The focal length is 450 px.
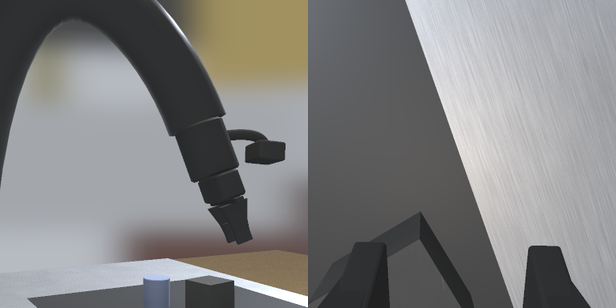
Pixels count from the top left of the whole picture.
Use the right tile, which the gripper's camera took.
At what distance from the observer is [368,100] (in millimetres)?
188

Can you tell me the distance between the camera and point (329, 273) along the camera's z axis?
176 millimetres

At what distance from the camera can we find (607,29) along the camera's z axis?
0.194 m

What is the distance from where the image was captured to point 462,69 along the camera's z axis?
19.0 centimetres

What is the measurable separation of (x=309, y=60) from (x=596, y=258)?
15.2 centimetres

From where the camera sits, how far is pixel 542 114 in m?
0.195

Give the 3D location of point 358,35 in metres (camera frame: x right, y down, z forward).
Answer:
(-0.043, -0.049, 0.185)

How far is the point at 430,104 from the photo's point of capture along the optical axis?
19.0cm

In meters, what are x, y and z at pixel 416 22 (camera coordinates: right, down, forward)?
(-0.019, -0.055, 0.187)

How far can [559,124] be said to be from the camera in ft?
0.643

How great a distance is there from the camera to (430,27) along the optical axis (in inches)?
7.39

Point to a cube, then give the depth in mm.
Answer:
(411, 273), 151 mm
